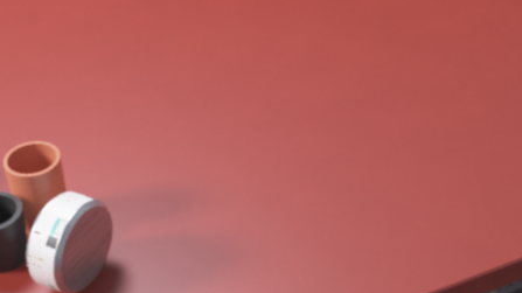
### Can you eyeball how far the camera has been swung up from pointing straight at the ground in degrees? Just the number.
51

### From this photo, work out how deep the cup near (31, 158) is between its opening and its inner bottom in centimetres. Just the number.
7.3

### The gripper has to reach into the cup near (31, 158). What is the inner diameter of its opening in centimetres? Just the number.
4.4

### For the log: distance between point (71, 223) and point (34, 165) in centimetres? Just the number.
12.9

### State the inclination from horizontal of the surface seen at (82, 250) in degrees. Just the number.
90

